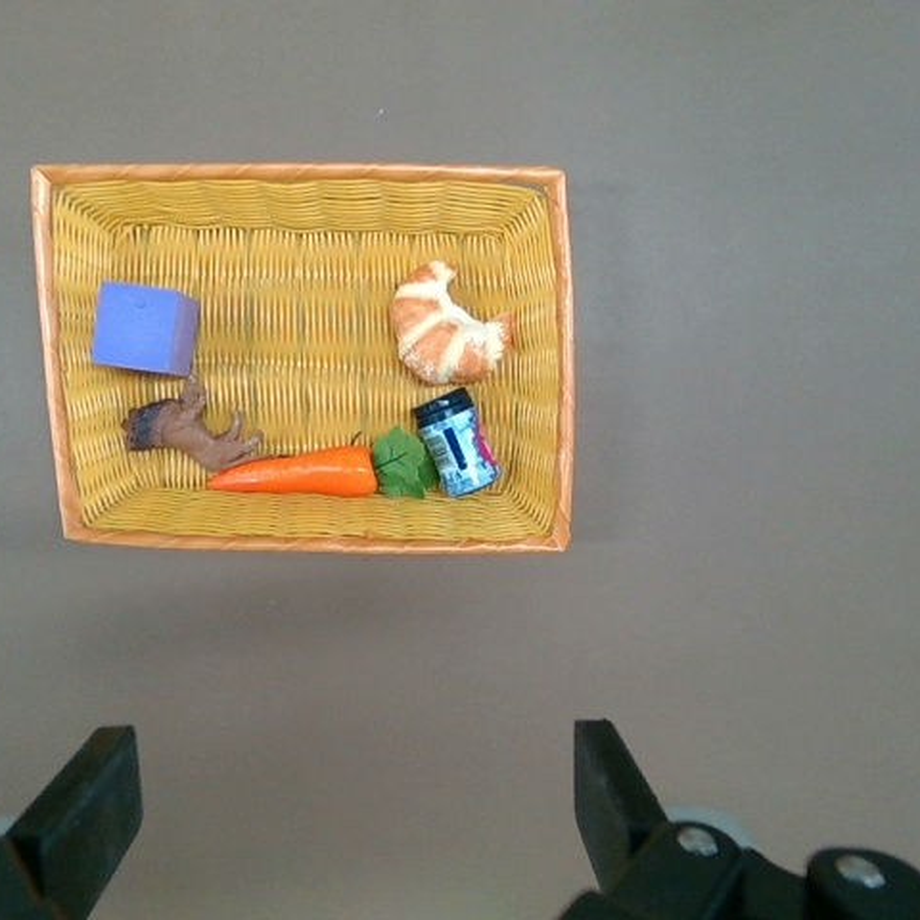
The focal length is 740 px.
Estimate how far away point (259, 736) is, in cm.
65.2
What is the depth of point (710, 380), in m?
0.614
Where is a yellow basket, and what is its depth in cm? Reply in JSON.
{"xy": [292, 253], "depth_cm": 60.5}
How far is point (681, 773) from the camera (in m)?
0.651
